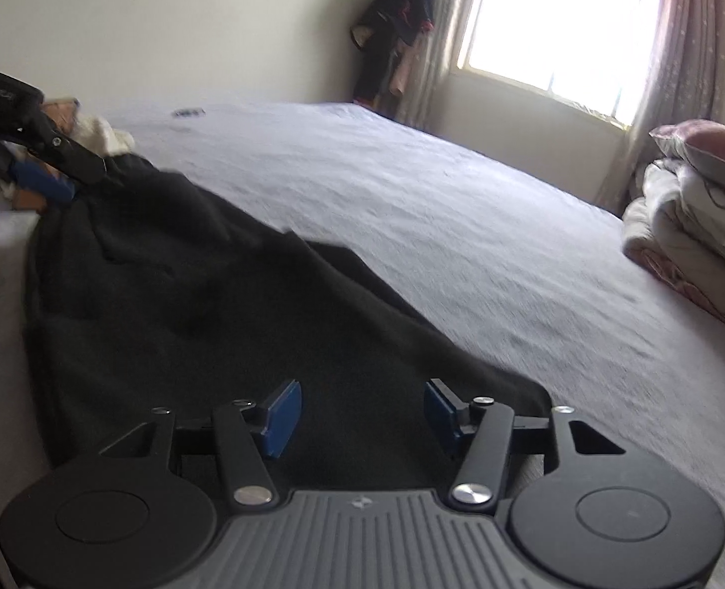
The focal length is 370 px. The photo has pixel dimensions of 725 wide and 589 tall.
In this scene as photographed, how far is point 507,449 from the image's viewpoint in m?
0.071

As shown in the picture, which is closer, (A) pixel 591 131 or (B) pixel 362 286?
(B) pixel 362 286

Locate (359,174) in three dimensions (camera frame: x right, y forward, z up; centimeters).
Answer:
(-0.6, 69.6, 23.4)

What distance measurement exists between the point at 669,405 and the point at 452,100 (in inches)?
104.45

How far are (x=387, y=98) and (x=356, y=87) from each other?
0.863 feet

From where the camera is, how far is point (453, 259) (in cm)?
45.0

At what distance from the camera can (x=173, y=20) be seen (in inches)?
50.20

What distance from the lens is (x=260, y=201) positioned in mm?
465

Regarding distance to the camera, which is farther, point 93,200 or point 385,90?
point 385,90

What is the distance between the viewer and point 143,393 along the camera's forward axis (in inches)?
6.79

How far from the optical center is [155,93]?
146.0 centimetres

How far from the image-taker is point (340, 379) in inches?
8.61

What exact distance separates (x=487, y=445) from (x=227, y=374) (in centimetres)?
17.1

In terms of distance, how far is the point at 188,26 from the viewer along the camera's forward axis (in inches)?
53.47

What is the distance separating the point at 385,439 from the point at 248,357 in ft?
0.328

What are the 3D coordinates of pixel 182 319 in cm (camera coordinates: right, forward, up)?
(-12.1, 22.9, -1.7)

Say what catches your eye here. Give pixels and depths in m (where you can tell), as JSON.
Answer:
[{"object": "window", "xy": [562, 33]}, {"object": "garment", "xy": [193, 308], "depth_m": 0.240}]

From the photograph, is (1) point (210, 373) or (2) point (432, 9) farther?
(2) point (432, 9)
